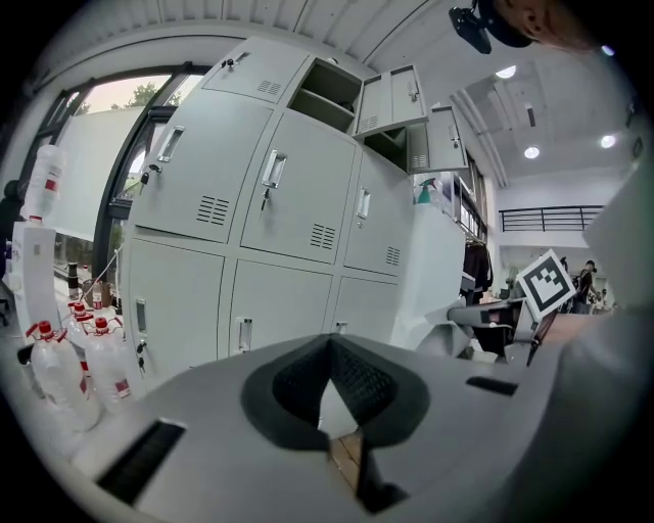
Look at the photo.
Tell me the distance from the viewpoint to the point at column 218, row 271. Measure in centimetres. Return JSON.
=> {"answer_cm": 31.9}
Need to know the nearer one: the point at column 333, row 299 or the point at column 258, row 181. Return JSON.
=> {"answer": "point at column 258, row 181"}
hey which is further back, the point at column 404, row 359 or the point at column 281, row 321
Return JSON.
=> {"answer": "point at column 281, row 321"}
